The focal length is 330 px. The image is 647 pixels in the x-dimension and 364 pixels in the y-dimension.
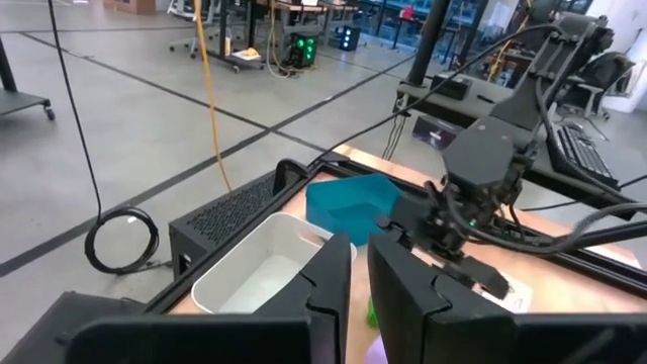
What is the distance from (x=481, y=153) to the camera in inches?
12.75

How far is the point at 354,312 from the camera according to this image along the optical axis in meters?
0.464

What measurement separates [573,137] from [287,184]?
98.2 centimetres

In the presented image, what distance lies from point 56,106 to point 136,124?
64.5 centimetres

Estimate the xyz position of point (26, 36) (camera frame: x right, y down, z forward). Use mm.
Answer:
(-3471, -1722, 3767)

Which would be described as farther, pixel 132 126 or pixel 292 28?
pixel 292 28

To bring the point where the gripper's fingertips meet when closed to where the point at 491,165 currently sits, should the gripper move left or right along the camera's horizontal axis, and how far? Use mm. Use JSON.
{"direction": "right", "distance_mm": 150}

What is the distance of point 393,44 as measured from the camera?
6258 millimetres

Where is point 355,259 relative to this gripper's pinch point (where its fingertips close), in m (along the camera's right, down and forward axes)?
(0.040, 0.106, 0.447)

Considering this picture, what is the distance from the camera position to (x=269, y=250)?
0.509 m

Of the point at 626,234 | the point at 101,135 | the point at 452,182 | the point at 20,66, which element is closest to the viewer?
the point at 452,182

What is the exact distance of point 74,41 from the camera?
3966mm

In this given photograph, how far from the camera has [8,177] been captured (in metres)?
1.799

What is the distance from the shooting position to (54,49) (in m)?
3.610

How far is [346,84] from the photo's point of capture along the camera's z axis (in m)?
4.694

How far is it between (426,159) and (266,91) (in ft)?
6.489

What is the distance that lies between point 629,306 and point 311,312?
0.788m

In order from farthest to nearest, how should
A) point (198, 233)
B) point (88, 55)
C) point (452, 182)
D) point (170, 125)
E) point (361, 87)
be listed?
point (361, 87) > point (88, 55) > point (170, 125) > point (198, 233) > point (452, 182)

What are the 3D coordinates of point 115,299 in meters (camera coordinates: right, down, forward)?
(-0.504, 0.274, 0.777)

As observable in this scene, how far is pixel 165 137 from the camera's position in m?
2.511

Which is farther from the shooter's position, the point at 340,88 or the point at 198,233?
the point at 340,88

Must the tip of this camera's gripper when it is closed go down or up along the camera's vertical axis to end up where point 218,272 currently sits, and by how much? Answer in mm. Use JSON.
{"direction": "down", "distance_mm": 86}

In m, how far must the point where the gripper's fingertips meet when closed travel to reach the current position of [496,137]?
0.277

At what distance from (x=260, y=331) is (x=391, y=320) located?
53 mm

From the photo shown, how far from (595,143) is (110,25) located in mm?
6034

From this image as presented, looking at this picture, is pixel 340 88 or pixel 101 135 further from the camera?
pixel 340 88

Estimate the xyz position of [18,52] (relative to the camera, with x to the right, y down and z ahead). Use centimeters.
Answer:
(-315.3, -136.8, 333.3)
